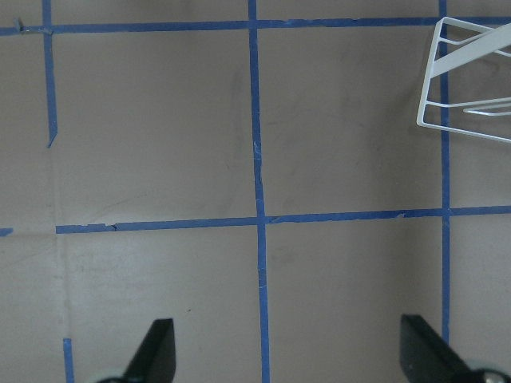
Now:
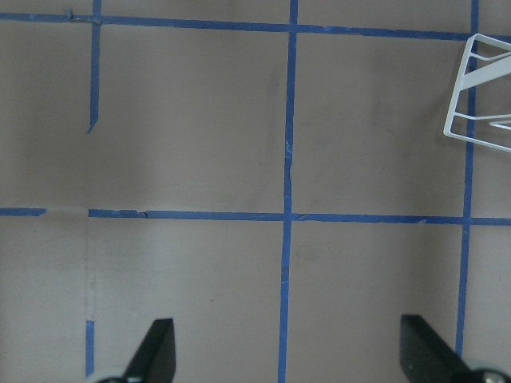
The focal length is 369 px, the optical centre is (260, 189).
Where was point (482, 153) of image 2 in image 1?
[458, 141]
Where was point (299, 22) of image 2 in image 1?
[258, 18]
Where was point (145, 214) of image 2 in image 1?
[114, 227]
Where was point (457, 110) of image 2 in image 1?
[429, 99]
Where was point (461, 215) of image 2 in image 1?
[440, 206]
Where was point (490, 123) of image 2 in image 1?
[465, 110]
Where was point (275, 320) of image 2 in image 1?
[255, 326]
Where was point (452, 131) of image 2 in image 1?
[425, 120]
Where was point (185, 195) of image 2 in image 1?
[154, 204]
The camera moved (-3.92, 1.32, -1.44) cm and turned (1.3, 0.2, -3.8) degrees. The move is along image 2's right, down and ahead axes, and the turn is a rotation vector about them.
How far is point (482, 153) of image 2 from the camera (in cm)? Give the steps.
Match in image 1: (458, 141)
Lens distortion: small
Corrected for the turn = (458, 141) rotated by (-1.3, -0.2, 3.8) degrees = (458, 163)
Disparity in x = 458 - 482 = -24 px
Pixels from centre = 458 - 260 = 198 px
Depth = (focal length * move right - pixels from centre * move ahead) / disparity = (369 * (-3.92) - 198 * (-1.44)) / (-24) = (-1446.48 - (-285.12)) / (-24) = -1161.36 / (-24) = 48.4 cm
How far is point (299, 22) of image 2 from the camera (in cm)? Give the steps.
Match in image 1: (258, 18)
Lens distortion: small
Corrected for the turn = (258, 18) rotated by (-1.3, -0.2, 3.8) degrees = (268, 28)
Disparity in x = 268 - 299 = -31 px
Pixels from centre = 268 - 260 = 8 px
Depth = (focal length * move right - pixels from centre * move ahead) / disparity = (369 * (-3.92) - 8 * (-1.44)) / (-31) = (-1446.48 - (-11.52)) / (-31) = -1434.96 / (-31) = 46.3 cm
